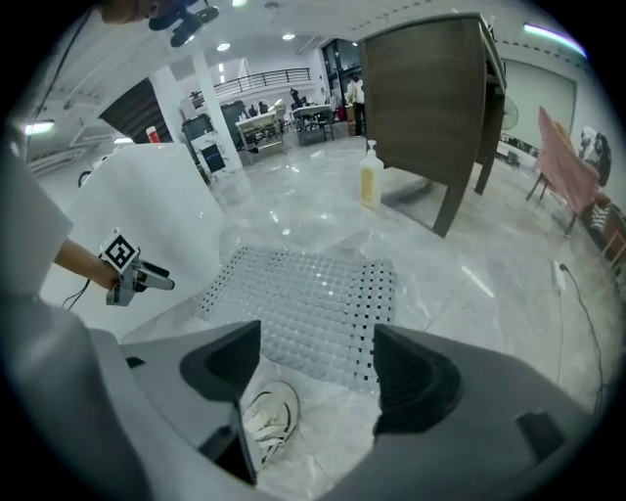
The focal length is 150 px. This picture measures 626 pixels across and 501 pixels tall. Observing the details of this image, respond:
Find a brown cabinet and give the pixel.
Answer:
(429,108)

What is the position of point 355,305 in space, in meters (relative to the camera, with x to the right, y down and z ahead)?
(0.102, 0.147, 0.379)

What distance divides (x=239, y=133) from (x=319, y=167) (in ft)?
7.834

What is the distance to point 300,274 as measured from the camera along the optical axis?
49.0cm

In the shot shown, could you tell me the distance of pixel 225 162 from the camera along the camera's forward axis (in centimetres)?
201.5

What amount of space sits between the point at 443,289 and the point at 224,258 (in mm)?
860

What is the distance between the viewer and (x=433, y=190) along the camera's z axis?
758mm

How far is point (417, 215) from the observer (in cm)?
60.5

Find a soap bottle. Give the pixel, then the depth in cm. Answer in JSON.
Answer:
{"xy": [371, 176], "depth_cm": 58.3}

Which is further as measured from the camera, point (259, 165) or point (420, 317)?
point (259, 165)

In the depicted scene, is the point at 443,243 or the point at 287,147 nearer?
the point at 443,243

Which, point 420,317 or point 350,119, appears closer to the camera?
point 420,317

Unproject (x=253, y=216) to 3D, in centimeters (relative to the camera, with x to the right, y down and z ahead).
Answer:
(-39.4, -21.6, 85.0)

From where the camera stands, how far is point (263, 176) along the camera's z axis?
1.526m

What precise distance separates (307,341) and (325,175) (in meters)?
1.188

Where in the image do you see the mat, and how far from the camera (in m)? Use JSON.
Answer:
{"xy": [304, 302], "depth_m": 0.415}

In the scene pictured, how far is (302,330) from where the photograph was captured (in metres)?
0.359

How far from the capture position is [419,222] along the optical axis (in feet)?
1.877

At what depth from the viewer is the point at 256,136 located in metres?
2.513

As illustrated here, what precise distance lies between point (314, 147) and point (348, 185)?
221.7 centimetres
